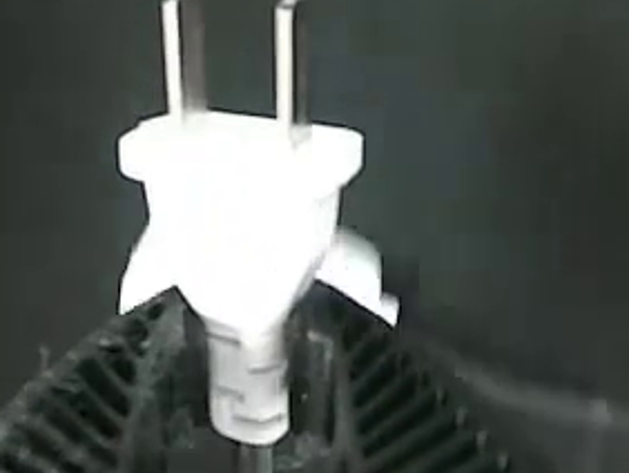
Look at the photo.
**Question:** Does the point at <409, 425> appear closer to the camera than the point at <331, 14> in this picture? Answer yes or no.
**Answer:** Yes.

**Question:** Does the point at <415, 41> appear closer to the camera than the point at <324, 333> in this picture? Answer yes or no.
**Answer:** No.

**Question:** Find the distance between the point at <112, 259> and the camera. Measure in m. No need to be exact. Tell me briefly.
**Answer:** The z-distance from the camera to the point at <112, 259> is 0.22 m.

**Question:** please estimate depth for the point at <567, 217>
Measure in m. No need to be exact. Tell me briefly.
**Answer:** The depth of the point at <567, 217> is 0.22 m.

